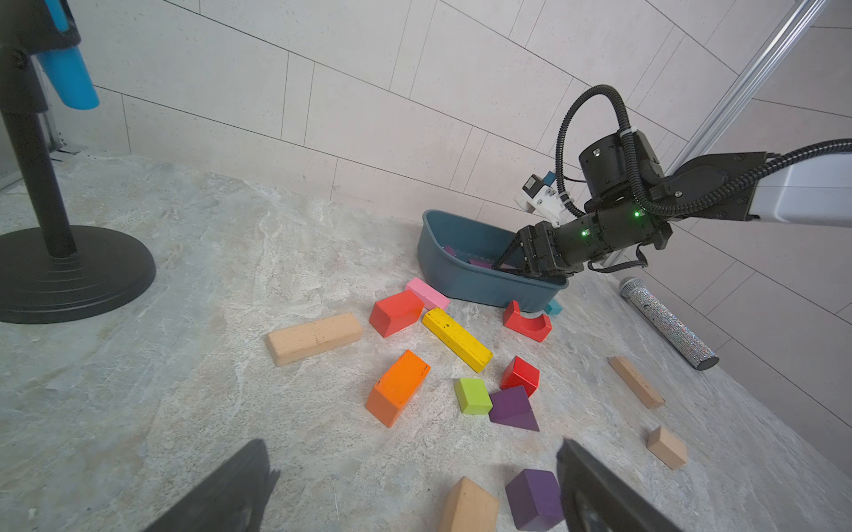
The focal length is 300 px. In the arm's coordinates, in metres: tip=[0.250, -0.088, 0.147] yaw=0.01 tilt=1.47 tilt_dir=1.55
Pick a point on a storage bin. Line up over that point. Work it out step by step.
Storage bin: pixel (460, 281)
Spot straight below the gripper: below the picture
Error right in the picture ≈ 0.114 m
Error up in the picture ≈ 0.324 m
Picture right, in the arm's axes = (cos(yaw), sin(yaw)) = (cos(0.01), sin(0.01)) = (1.000, 0.010)
Picture up, in the arm's axes = (-sin(yaw), cos(yaw)) = (-0.010, 1.000)
Move = error right · picture right + error up · picture up = 0.114 · (1.000, 0.010) + 0.324 · (-0.010, 1.000) = (0.111, 0.325) m
Target = tip + move = (0.250, -0.088) + (0.111, 0.325) = (0.361, 0.237) m
Distance to move = √(0.111² + 0.325²) = 0.343 m
Lined up to begin with (within 0.02 m)? 0.343 ≥ 0.02, so no
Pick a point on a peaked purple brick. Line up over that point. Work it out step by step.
Peaked purple brick: pixel (511, 407)
Spot straight below the gripper: below the picture
Error right in the picture ≈ 0.156 m
Error up in the picture ≈ 0.142 m
Picture right, in the arm's axes = (cos(yaw), sin(yaw)) = (cos(0.01), sin(0.01)) = (1.000, 0.010)
Picture up, in the arm's axes = (-sin(yaw), cos(yaw)) = (-0.010, 1.000)
Move = error right · picture right + error up · picture up = 0.156 · (1.000, 0.010) + 0.142 · (-0.010, 1.000) = (0.155, 0.144) m
Target = tip + move = (0.250, -0.088) + (0.155, 0.144) = (0.405, 0.056) m
Distance to move = √(0.155² + 0.144²) = 0.212 m
Lined up to begin with (within 0.02 m)? 0.212 ≥ 0.02, so no
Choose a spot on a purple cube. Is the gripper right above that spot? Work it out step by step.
Purple cube: pixel (535, 498)
Spot straight below the gripper: below the picture
Error right in the picture ≈ 0.145 m
Error up in the picture ≈ 0.055 m
Picture right, in the arm's axes = (cos(yaw), sin(yaw)) = (cos(0.01), sin(0.01)) = (1.000, 0.010)
Picture up, in the arm's axes = (-sin(yaw), cos(yaw)) = (-0.010, 1.000)
Move = error right · picture right + error up · picture up = 0.145 · (1.000, 0.010) + 0.055 · (-0.010, 1.000) = (0.144, 0.056) m
Target = tip + move = (0.250, -0.088) + (0.144, 0.056) = (0.394, -0.032) m
Distance to move = √(0.144² + 0.056²) = 0.155 m
Lined up (within 0.02 m)? 0.155 ≥ 0.02, so no
